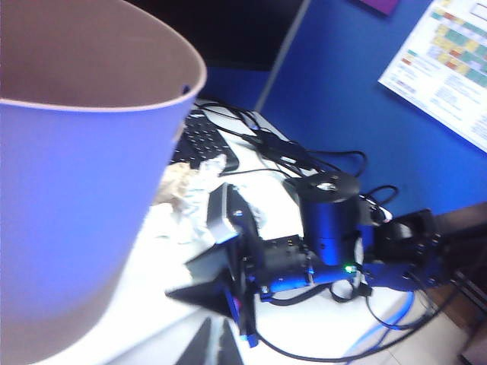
> How far do the fingertips need to slide left or right to match up with the trash can? Report lengths in cm.
left 12.3
> How far ahead, along the approach direction, is the trash can from the gripper fingers? Report lengths in cm. Leave out the unit.
24.3
